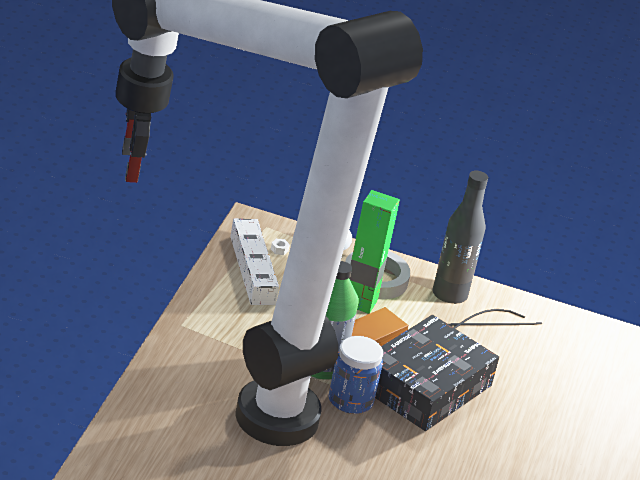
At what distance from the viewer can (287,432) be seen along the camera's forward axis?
2860mm

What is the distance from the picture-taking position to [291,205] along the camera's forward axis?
4.835 meters

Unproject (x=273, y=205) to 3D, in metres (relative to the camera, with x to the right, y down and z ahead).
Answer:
(-0.113, -0.084, 4.822)

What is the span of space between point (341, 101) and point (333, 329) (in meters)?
0.423

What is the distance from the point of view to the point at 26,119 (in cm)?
496.0

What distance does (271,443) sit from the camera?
2870mm

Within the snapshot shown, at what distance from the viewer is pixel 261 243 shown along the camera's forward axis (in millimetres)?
3218

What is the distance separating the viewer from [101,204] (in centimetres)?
471.1

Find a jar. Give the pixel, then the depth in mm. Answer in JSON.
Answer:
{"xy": [356, 375], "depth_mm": 2914}

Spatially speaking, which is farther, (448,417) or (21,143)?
(21,143)

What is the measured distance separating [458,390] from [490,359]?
0.084 m

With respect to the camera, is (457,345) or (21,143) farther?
(21,143)

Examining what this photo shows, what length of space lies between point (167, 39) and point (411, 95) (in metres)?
2.500

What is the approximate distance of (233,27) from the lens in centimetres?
269.8

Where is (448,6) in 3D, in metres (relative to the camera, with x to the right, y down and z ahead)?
(0.375, -0.682, 5.808)

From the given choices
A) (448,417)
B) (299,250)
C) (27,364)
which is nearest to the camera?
(299,250)

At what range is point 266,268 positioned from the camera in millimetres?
3164

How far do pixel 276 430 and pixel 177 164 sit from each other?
6.945 ft
